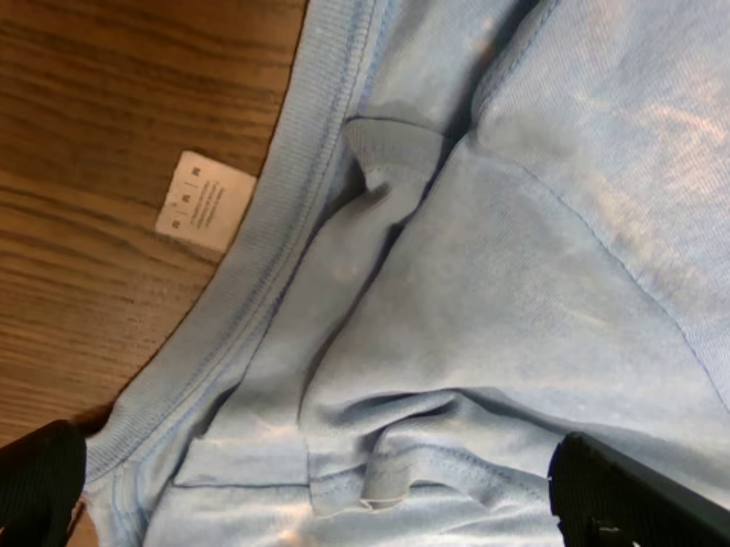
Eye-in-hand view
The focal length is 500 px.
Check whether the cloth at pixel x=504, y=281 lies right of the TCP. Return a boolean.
true
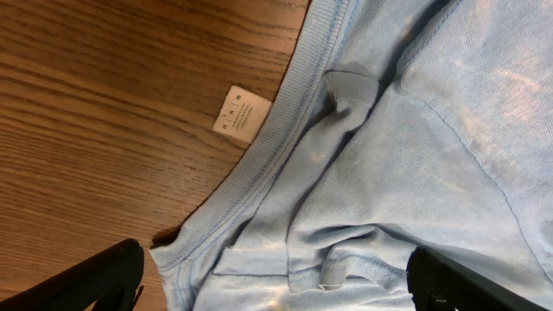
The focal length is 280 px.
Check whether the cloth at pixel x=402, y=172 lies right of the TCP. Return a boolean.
true
